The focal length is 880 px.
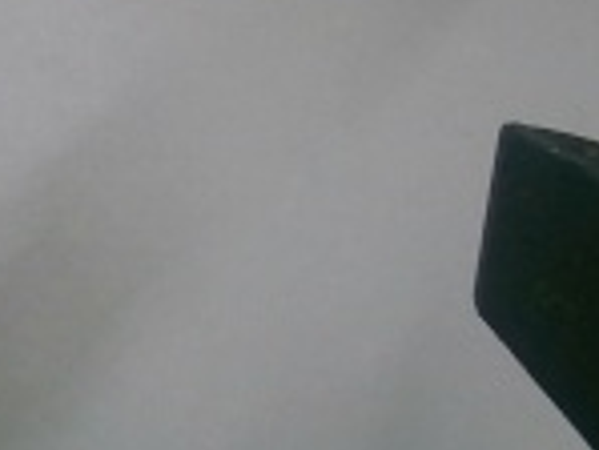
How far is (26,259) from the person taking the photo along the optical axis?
15.1cm

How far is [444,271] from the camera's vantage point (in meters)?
0.189

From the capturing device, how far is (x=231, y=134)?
17.9 cm

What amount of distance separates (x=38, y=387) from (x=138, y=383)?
1.8 centimetres

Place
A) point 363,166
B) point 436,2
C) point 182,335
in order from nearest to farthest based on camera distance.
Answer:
point 182,335, point 363,166, point 436,2

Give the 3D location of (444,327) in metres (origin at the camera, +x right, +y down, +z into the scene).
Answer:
(0.027, 0.020, 0.184)

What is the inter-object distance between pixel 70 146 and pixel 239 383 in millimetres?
54

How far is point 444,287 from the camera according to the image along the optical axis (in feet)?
0.616

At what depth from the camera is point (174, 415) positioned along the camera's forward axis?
153mm

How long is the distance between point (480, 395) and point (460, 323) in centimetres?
1.4

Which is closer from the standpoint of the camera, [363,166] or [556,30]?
[363,166]

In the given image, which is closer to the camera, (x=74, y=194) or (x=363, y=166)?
(x=74, y=194)

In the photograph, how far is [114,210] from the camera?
16.2 centimetres

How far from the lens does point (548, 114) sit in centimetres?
21.8

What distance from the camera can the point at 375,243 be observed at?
18.4 cm

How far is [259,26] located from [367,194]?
44 millimetres

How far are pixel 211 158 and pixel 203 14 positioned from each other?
0.115 ft

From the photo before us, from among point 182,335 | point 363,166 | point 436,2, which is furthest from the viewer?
point 436,2

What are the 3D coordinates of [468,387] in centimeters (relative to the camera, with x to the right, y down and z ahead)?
(3.0, 3.1, 18.1)

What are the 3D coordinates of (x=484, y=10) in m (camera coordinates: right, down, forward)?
(0.043, -0.052, 0.223)

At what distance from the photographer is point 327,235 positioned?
18.0 cm
